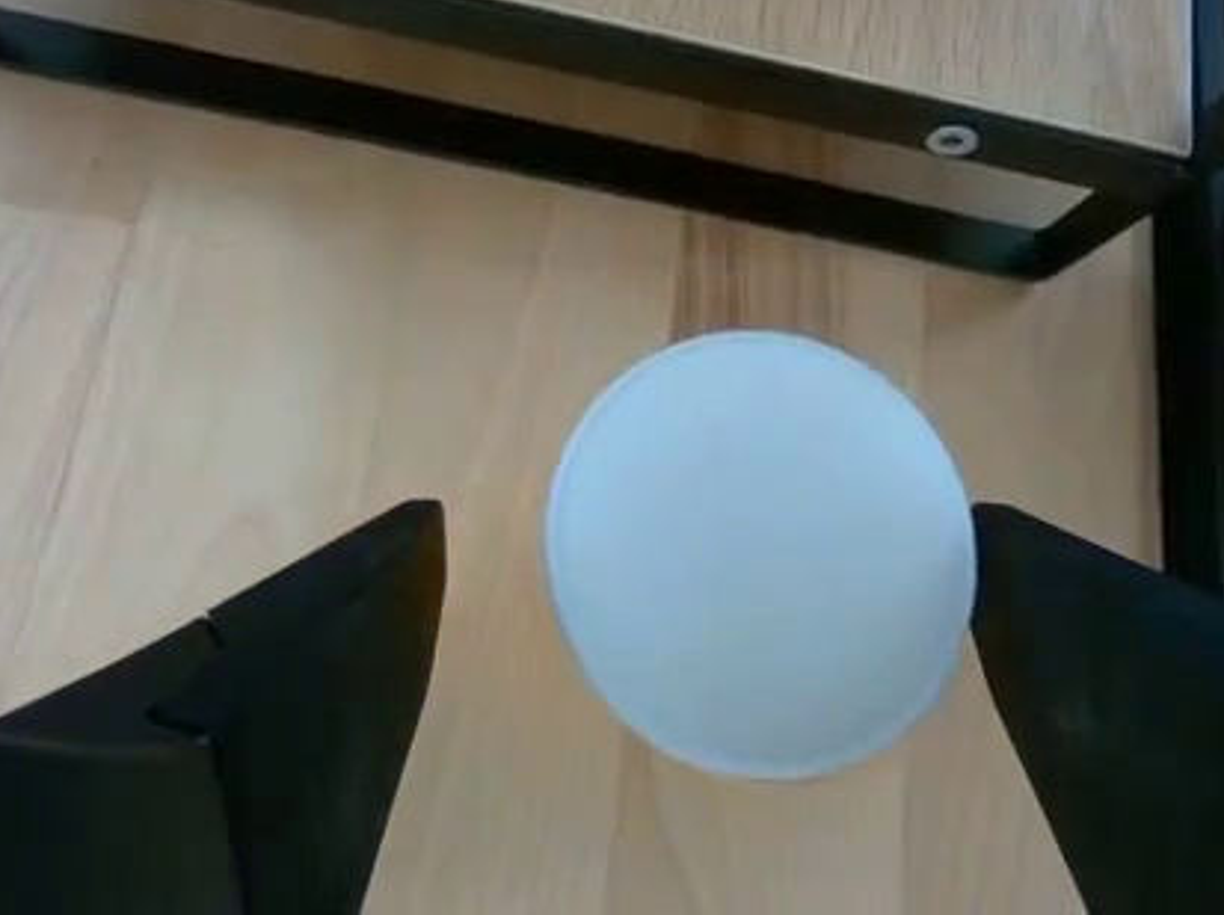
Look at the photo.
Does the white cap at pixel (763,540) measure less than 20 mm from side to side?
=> No
